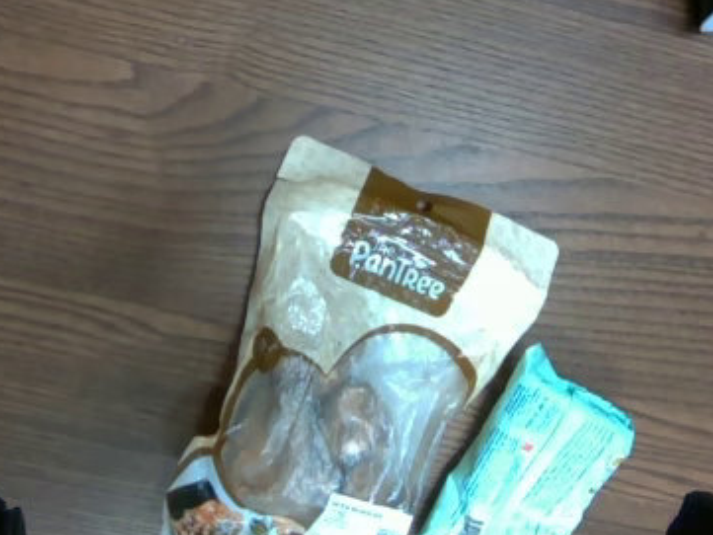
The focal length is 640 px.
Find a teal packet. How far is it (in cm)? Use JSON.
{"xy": [546, 455], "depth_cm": 33.8}
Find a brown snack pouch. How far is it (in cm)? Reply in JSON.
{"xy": [401, 277], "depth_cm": 33.5}
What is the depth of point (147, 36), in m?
0.331
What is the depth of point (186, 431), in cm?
35.3
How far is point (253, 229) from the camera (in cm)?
34.4
